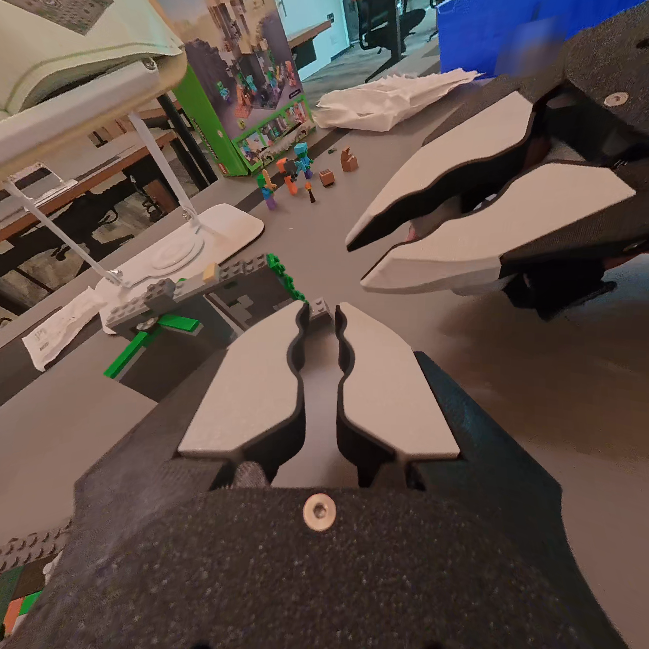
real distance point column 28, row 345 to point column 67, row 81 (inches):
11.5
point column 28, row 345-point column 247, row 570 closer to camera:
point column 247, row 570
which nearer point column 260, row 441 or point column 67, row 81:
point column 260, row 441
